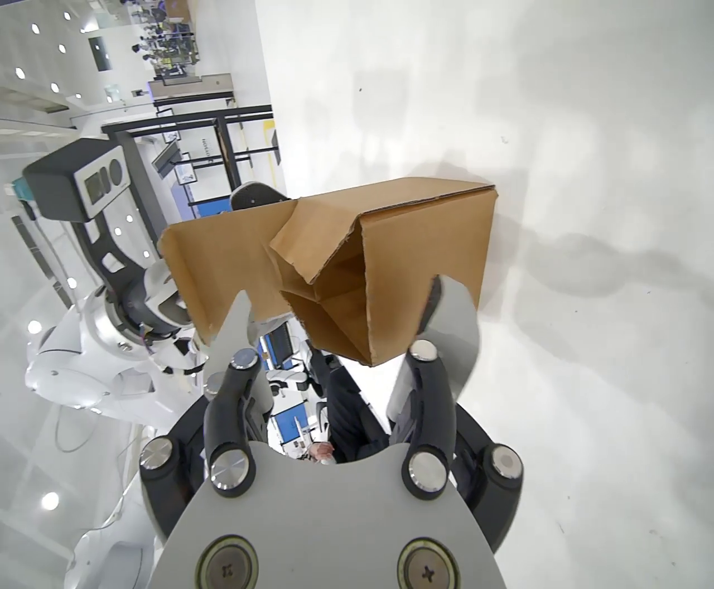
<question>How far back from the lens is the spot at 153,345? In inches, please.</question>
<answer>Roughly 9 in.</answer>
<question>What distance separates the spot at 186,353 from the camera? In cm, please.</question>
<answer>23 cm or so.</answer>
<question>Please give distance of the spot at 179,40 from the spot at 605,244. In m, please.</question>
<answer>It comes to 5.50 m.</answer>
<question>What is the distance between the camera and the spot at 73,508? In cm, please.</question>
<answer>295 cm or so.</answer>
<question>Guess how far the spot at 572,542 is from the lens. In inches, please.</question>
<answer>It's roughly 5 in from the lens.</answer>
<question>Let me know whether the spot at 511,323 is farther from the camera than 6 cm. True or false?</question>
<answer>True.</answer>
